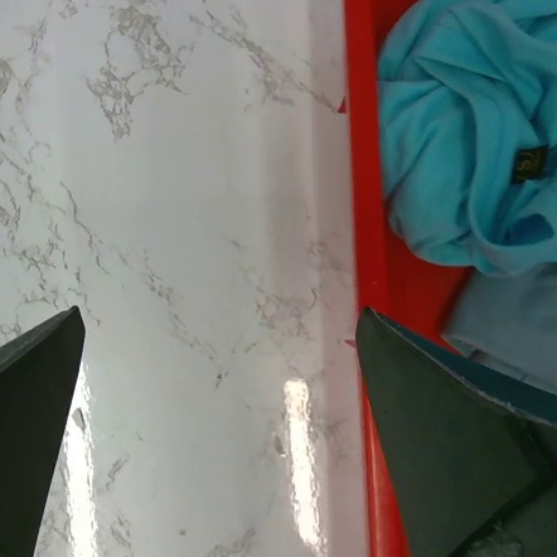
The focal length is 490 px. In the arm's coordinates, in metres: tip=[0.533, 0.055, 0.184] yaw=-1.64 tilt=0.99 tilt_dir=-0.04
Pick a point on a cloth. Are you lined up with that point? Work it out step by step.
Cloth: pixel (493, 71)
Going straight down, the gripper lands at: (231, 320)
Gap right in the image ≈ 0.136 m
Gap up in the image ≈ 0.124 m
Image right, in the arm's axes = (cos(yaw), sin(yaw)) = (cos(-1.64), sin(-1.64)) = (-0.069, -0.998)
Image up, in the arm's axes = (-sin(yaw), cos(yaw)) = (0.998, -0.069)
Move = gap right × image right + gap up × image up = 0.136 × (-0.069, -0.998) + 0.124 × (0.998, -0.069) = (0.114, -0.144) m
Target = tip + move = (0.533, 0.055) + (0.114, -0.144) = (0.647, -0.089) m
Length of the move = √(0.114² + (-0.144)²) = 0.184 m
Lined up (within 0.02 m)? 0.184 ≥ 0.02, so no
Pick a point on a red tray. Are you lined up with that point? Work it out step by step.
Red tray: pixel (415, 291)
Going straight down, the gripper lands at: (231, 320)
Gap right in the image ≈ 0.114 m
Gap up in the image ≈ 0.017 m
Image right, in the arm's axes = (cos(yaw), sin(yaw)) = (cos(-1.64), sin(-1.64)) = (-0.069, -0.998)
Image up, in the arm's axes = (-sin(yaw), cos(yaw)) = (0.998, -0.069)
Move = gap right × image right + gap up × image up = 0.114 × (-0.069, -0.998) + 0.017 × (0.998, -0.069) = (0.009, -0.115) m
Target = tip + move = (0.533, 0.055) + (0.009, -0.115) = (0.542, -0.060) m
Length of the move = √(0.009² + (-0.115)²) = 0.115 m
Lined up (within 0.02 m)? 0.115 ≥ 0.02, so no
